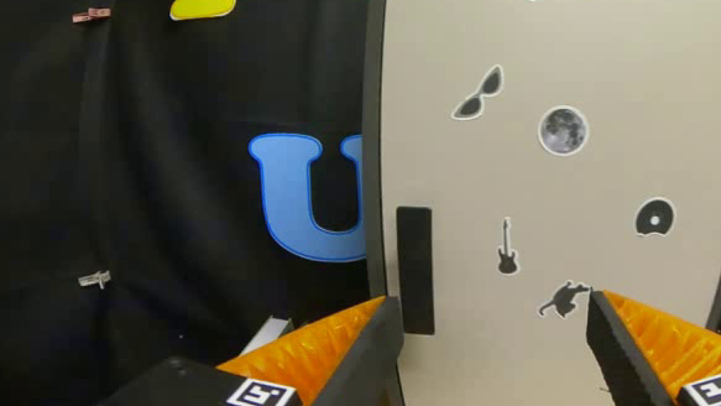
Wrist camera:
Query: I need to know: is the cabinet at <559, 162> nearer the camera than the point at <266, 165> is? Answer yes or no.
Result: yes
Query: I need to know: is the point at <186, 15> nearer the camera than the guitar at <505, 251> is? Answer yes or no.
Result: no
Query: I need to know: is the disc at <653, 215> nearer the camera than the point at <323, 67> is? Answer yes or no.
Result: yes
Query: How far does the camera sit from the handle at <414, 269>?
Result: Roughly 361 mm from the viewpoint.
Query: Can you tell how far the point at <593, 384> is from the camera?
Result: 355 mm.
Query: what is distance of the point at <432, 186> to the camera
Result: Roughly 343 mm from the viewpoint.
